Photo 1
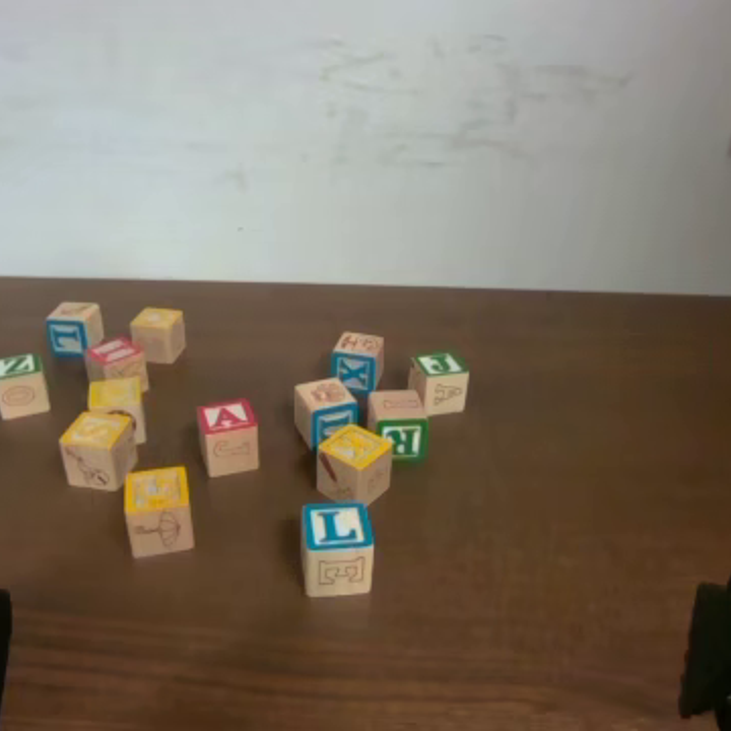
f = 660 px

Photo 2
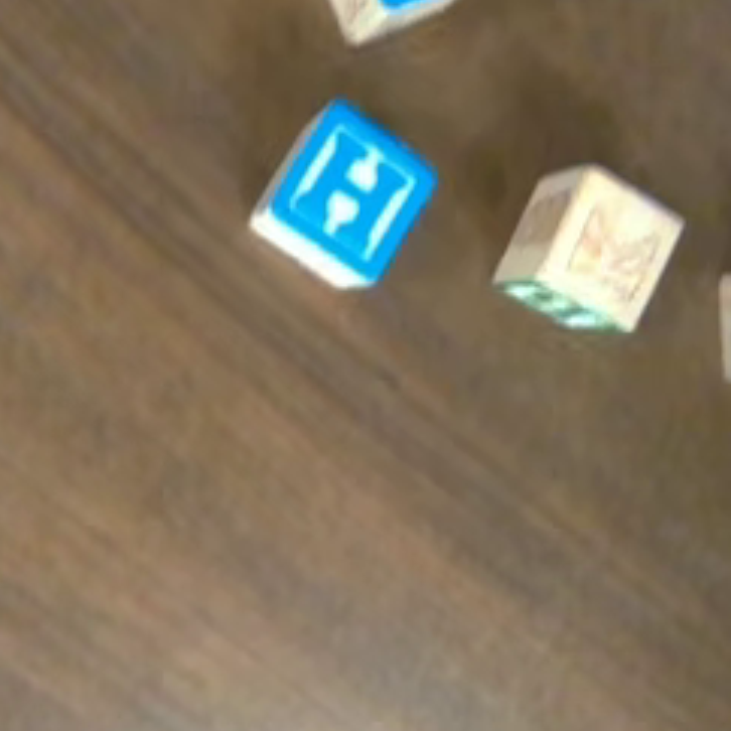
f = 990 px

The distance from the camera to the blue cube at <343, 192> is 22.2 cm.
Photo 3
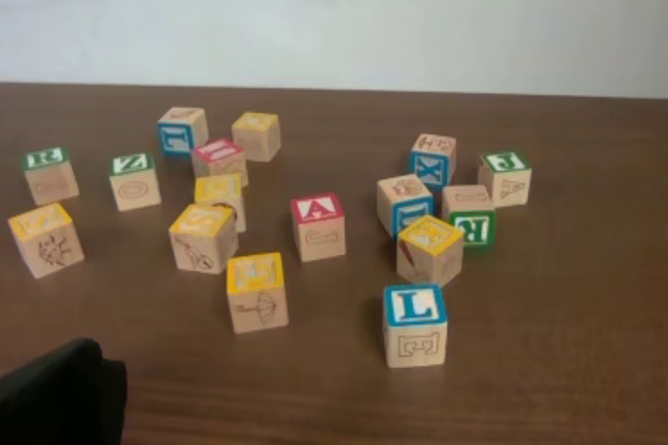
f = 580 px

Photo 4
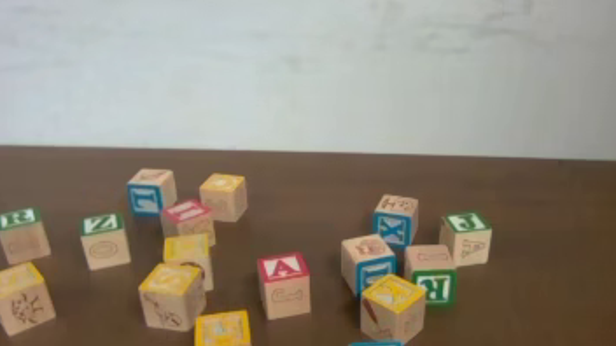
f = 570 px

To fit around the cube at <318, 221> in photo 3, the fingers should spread 3.1 cm.
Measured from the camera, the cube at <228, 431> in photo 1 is 37.0 cm away.
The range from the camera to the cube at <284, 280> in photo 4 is 37.0 cm.
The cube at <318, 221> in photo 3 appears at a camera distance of 37.0 cm.
